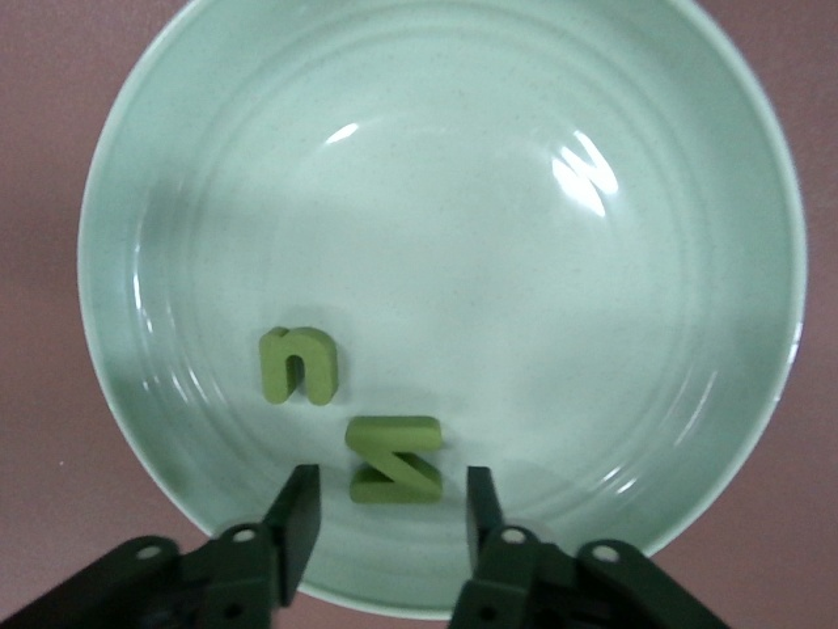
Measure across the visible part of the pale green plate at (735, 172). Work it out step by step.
Physical size ≈ 19.6 cm
Edge pixels: (83, 314), (803, 314)
Size in the image = 803 - 83 = 720 px
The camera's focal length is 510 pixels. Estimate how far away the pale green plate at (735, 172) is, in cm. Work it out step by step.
Distance = focal length * physical size / size in the image = 510 * 19.6 / 720 = 13.9 cm
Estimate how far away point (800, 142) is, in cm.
14.8
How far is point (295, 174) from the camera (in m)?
0.15
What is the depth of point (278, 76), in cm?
14.2
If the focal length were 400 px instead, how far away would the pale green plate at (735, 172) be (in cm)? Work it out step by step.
Distance = focal length * physical size / size in the image = 400 * 19.6 / 720 = 10.9 cm
